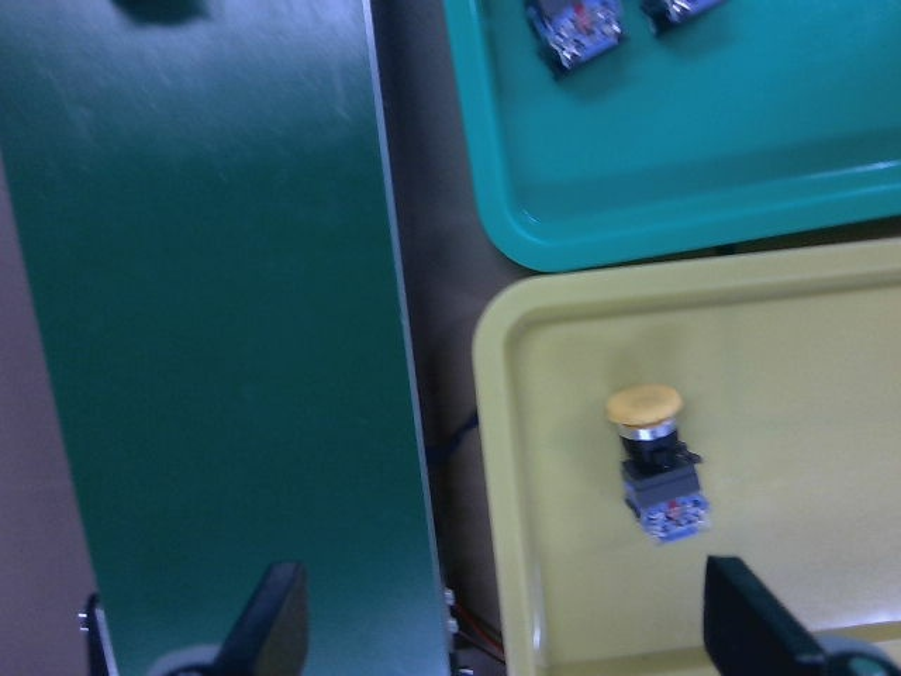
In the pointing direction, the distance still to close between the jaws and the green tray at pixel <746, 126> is 18.5 cm.
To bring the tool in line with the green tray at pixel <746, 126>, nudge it right.
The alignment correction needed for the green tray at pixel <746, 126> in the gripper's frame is 13.7 cm to the right and 15.0 cm up.
